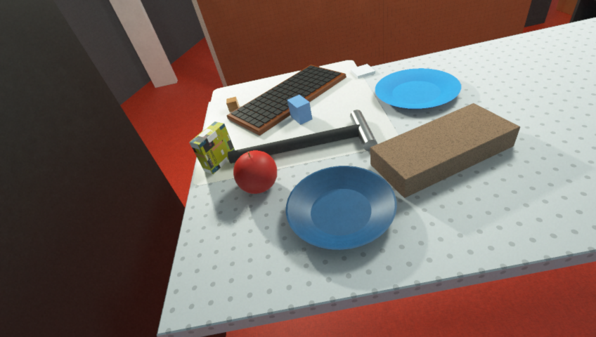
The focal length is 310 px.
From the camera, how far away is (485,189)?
0.479m

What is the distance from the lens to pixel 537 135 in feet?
1.781

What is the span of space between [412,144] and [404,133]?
0.032m

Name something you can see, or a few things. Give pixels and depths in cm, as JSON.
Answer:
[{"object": "plate", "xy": [341, 207], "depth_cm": 49.8}, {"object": "block", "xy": [300, 109], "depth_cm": 67.8}, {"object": "box", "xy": [212, 147], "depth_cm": 60.4}, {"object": "cube", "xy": [232, 104], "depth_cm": 79.0}]

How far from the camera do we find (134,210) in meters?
0.820

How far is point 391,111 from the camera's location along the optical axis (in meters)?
0.674

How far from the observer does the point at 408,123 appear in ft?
2.076

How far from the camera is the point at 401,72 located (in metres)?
0.762

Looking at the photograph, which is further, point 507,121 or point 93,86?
point 93,86

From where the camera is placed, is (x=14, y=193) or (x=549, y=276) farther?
(x=549, y=276)

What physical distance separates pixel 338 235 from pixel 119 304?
0.547 m

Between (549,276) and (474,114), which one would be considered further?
(549,276)

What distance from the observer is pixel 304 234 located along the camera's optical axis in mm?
452

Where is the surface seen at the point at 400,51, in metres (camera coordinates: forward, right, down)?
(1.197, 0.394, -0.448)

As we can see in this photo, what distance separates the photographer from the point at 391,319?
120.7 cm

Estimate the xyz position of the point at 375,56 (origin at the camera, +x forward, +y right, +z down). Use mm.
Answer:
(1199, 298, -429)

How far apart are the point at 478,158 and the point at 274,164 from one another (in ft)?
1.109

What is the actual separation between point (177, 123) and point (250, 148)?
2284mm
